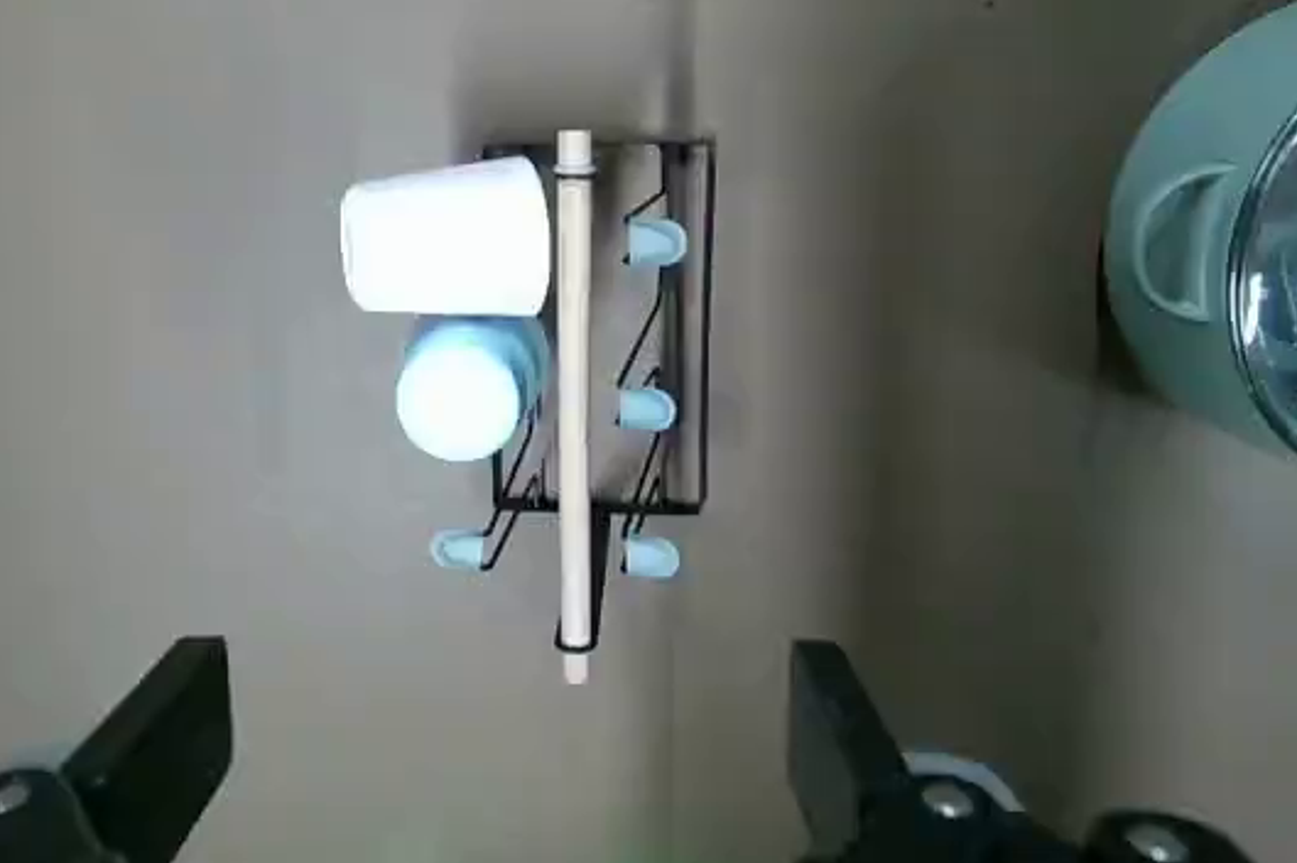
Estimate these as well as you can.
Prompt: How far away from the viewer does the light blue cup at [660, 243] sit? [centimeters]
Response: Roughly 40.4 cm.

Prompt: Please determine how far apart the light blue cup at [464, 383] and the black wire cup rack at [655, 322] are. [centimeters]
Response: Roughly 18.3 cm.

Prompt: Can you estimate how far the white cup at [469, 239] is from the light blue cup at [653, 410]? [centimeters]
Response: Roughly 11.1 cm.

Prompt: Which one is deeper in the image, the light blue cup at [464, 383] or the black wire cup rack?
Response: The black wire cup rack.

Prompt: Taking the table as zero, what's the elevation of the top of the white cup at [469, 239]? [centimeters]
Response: Roughly 16.4 cm.

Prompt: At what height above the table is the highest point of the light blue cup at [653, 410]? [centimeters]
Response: Roughly 15.8 cm.

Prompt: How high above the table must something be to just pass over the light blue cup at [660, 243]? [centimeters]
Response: Roughly 16.1 cm.

